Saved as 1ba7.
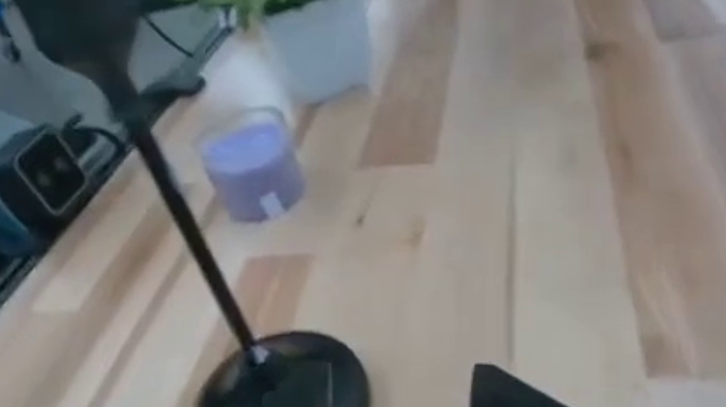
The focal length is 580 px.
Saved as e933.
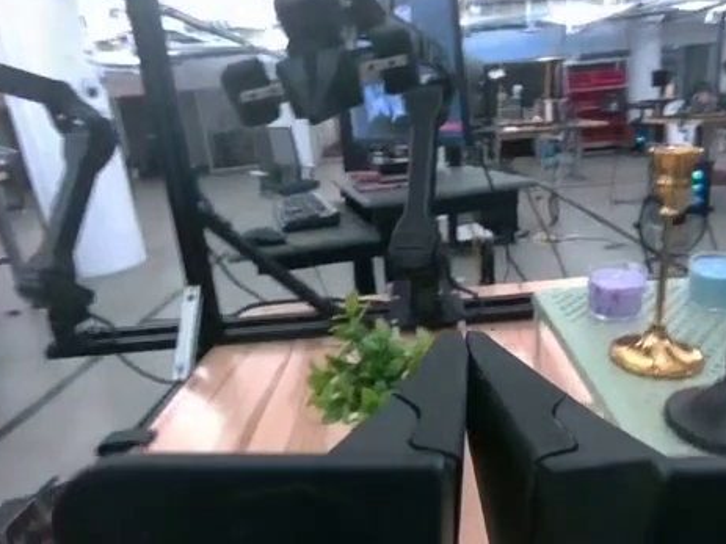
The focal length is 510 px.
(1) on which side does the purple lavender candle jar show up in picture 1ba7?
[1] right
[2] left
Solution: 2
